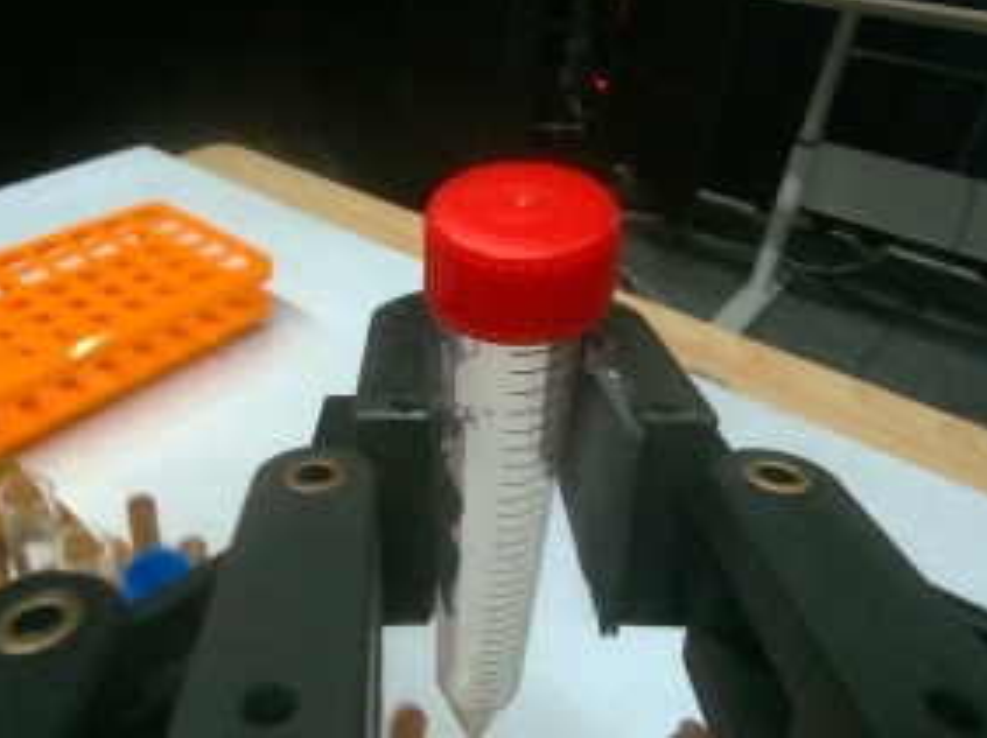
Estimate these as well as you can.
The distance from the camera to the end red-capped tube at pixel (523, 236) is 6.7 cm.
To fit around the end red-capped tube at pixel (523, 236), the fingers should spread 1.8 cm.
